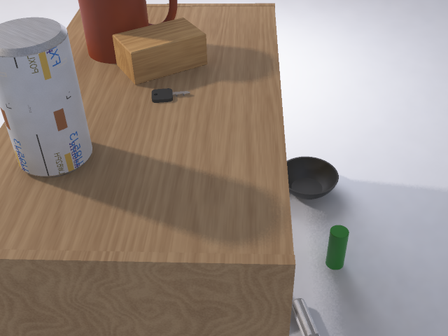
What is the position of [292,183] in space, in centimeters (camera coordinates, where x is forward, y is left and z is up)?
(92.6, -11.8, -2.7)

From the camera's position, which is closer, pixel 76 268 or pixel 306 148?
pixel 76 268

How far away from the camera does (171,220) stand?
1.383 ft

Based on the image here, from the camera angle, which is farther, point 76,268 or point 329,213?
point 329,213

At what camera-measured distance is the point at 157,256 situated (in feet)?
1.285

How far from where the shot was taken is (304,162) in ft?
3.083

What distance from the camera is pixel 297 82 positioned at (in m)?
1.211

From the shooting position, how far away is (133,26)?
2.017ft

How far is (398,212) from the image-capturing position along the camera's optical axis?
0.870m

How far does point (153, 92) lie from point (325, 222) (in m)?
0.406

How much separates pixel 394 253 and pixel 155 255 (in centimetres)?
51.4

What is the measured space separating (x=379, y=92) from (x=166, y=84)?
70.5 cm

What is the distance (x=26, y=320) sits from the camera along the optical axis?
440 millimetres

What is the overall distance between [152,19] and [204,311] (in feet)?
1.481

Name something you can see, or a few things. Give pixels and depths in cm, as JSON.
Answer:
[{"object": "can", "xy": [42, 97], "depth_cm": 41.6}, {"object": "cylinder", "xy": [337, 247], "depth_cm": 74.8}]

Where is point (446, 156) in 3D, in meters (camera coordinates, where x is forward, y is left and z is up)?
(0.984, -0.410, 0.021)

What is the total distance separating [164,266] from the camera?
390 millimetres
